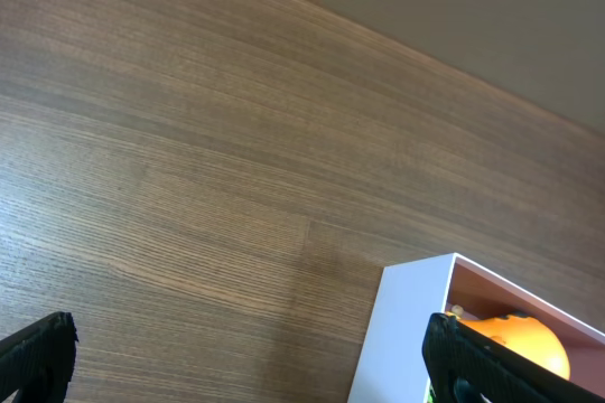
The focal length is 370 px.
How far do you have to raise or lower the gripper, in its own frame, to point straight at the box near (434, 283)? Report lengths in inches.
down by 4.5 in

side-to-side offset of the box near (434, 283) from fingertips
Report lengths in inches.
right by 5.7 in

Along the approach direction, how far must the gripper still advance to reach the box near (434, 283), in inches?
about 6.3 in

